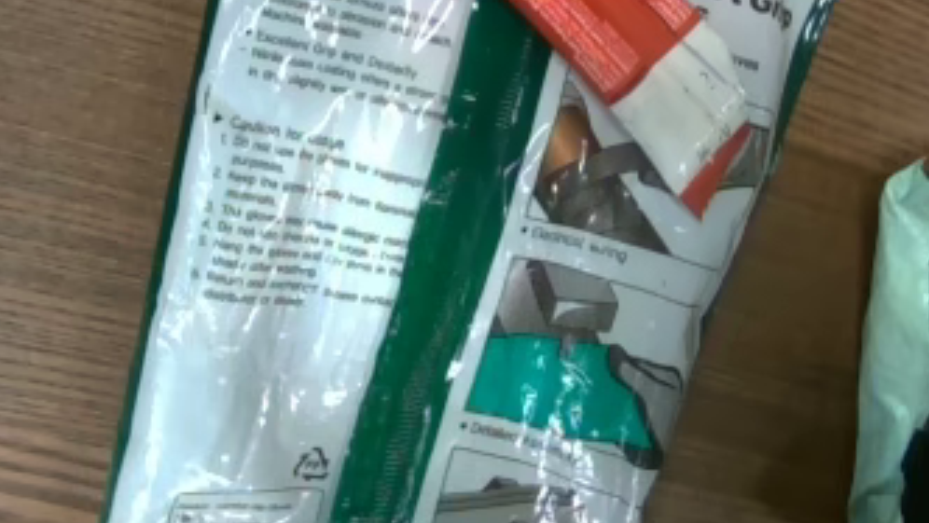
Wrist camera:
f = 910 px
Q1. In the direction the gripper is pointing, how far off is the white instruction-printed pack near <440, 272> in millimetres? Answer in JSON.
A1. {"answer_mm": 97}

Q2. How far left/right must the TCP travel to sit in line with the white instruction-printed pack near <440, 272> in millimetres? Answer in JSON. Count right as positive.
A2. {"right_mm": 2}

